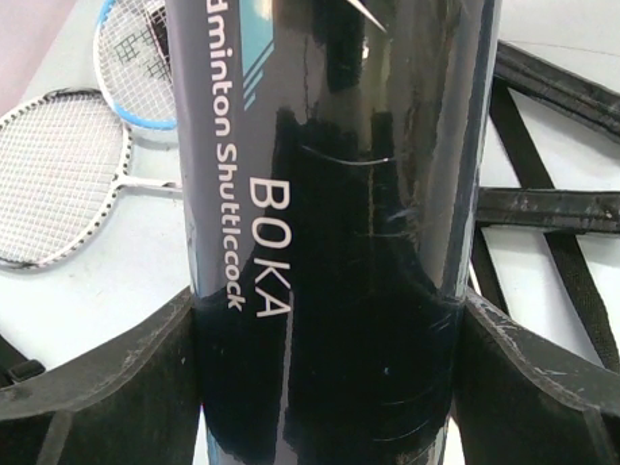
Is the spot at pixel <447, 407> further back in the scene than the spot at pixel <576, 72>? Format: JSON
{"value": false}

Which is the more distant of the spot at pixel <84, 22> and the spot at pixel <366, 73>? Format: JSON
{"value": "spot at pixel <84, 22>"}

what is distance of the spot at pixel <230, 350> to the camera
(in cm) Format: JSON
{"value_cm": 11.3}

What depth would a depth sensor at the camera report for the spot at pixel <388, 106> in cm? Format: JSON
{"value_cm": 8.9}

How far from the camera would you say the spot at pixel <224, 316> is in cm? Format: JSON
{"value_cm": 11.1}

